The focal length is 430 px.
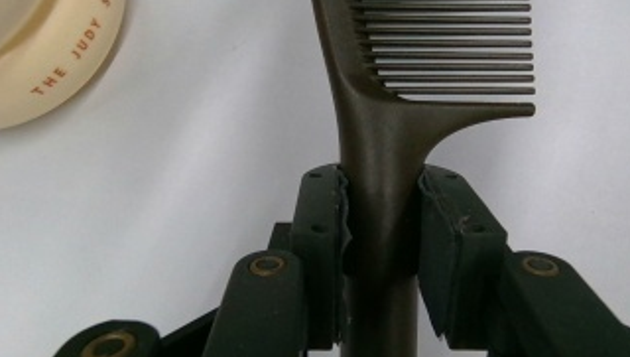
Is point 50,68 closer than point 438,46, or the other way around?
point 438,46

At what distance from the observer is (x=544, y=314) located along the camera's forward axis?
0.057m

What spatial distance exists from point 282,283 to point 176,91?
115 mm

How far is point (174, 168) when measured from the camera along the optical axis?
0.515ft

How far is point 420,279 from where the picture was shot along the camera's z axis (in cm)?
9.5

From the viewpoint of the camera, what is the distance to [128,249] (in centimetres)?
15.3

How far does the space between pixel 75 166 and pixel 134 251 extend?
39 mm

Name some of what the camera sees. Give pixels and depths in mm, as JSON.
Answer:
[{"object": "holder", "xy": [12, 46], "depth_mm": 134}, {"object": "comb", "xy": [396, 113], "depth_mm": 88}]

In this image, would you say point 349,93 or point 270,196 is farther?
point 270,196

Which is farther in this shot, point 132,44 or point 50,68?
point 132,44

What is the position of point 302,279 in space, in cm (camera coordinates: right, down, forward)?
(-0.2, 1.7, 7.0)

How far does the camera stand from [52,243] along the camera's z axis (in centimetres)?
15.7

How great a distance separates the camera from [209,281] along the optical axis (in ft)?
0.485

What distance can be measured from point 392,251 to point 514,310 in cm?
3.4

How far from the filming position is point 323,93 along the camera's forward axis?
0.157 metres

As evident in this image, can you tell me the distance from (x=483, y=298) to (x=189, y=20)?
0.145 meters

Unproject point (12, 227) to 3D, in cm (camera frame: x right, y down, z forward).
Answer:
(-10.7, 1.8, 15.9)

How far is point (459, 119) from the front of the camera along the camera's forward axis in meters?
0.090
